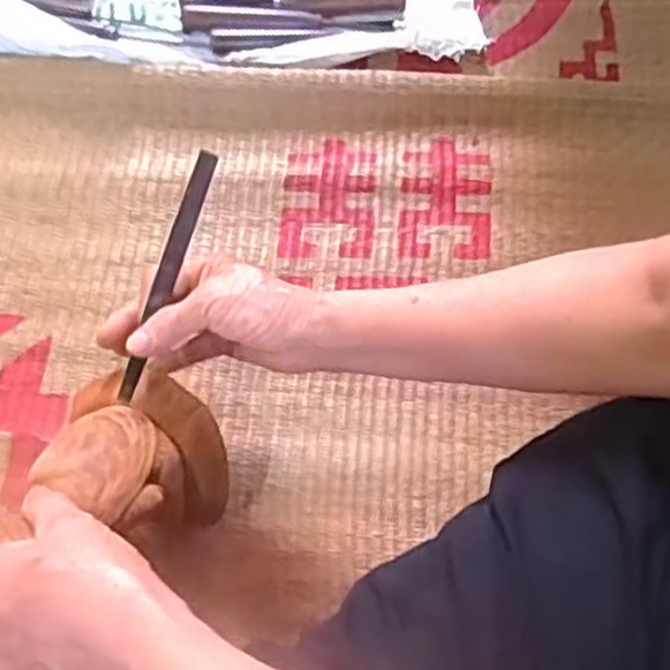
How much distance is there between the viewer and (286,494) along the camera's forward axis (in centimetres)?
60.0

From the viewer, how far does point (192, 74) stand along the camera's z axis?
68.2cm

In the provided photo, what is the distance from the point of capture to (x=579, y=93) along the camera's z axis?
68.3 centimetres

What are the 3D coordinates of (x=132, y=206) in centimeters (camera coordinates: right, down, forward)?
(-15.9, -10.0, 66.1)

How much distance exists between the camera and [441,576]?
16.50 inches

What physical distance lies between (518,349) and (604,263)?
0.064m

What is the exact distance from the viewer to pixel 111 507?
47.4 cm

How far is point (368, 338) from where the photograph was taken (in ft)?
1.598

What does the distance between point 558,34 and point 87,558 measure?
1.909ft

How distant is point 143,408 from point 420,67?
0.376 meters

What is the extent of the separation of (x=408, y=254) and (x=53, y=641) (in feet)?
1.287

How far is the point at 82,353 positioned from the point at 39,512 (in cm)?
23.4

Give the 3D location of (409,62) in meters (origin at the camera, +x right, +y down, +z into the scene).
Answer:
(0.063, -0.230, 0.706)

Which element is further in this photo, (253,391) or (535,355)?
(253,391)

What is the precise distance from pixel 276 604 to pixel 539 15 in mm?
529

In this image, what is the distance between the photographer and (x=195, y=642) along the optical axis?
0.357m

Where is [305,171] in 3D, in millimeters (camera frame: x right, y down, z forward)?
(-24, -133, 681)

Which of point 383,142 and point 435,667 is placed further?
point 383,142

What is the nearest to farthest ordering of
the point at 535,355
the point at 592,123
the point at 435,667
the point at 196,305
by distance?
1. the point at 435,667
2. the point at 535,355
3. the point at 196,305
4. the point at 592,123

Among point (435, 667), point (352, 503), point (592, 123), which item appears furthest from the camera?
point (592, 123)

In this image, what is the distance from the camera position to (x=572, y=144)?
2.230 feet

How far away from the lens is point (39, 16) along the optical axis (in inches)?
26.57

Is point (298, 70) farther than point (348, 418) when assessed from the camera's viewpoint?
Yes
